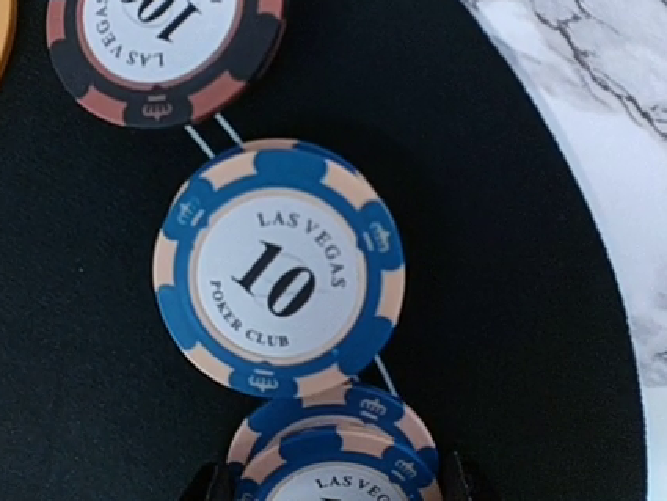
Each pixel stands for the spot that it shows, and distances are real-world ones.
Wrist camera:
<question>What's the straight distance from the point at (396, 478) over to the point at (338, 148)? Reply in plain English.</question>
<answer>Looks like 0.057 metres.</answer>
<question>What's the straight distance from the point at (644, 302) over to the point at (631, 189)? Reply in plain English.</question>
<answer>Looks like 0.023 metres.</answer>
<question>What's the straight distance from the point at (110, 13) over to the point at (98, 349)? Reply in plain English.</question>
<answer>Looks like 0.060 metres.</answer>
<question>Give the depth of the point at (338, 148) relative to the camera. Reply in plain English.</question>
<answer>About 0.091 metres from the camera.</answer>
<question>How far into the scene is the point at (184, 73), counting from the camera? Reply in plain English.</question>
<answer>Estimated at 0.076 metres.</answer>
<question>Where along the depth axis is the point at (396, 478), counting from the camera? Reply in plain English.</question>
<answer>Depth: 0.086 metres.</answer>
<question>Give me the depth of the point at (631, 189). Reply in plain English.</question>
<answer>Around 0.094 metres.</answer>
